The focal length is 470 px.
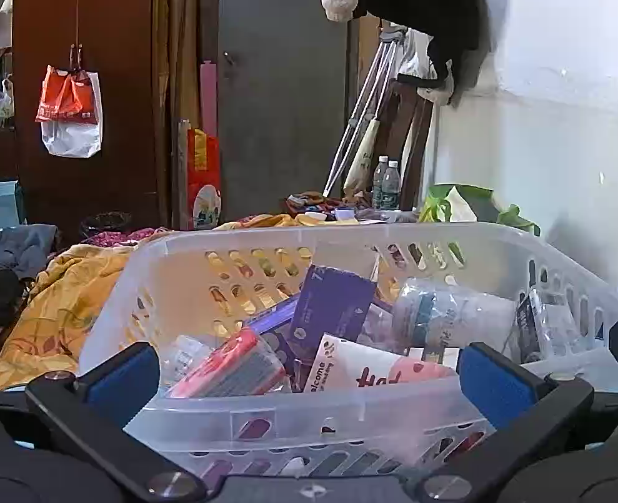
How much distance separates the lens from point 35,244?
4.074ft

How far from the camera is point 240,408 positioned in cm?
16.1

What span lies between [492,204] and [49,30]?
2.220 meters

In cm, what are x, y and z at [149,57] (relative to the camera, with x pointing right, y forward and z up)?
(-80.2, 209.5, 96.8)

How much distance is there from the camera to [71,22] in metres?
1.927

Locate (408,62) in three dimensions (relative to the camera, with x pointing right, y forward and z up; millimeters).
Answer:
(325, 1411, 613)

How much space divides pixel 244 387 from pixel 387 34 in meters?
1.901

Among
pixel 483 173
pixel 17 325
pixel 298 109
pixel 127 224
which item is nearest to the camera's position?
pixel 17 325

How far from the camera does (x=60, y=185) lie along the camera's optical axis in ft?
7.261

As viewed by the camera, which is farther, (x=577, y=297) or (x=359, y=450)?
(x=577, y=297)

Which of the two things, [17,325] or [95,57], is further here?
[95,57]

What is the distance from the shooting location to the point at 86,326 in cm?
91.6

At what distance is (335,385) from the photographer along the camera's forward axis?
8.96 inches

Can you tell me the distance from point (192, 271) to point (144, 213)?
220.9cm

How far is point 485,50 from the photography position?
1.215 metres

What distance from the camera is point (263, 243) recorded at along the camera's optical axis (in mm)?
330

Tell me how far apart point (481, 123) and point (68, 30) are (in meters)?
1.988

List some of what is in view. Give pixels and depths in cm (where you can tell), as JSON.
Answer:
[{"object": "translucent white plastic basket", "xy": [284, 413], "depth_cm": 16.3}, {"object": "red packet", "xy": [227, 363], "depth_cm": 21.2}, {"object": "yellow blanket", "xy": [59, 315], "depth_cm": 93.5}, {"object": "wardrobe", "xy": [84, 34], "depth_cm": 196.8}, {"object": "purple box", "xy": [330, 306], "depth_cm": 25.8}, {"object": "clear wrapped bottle", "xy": [452, 313]}]
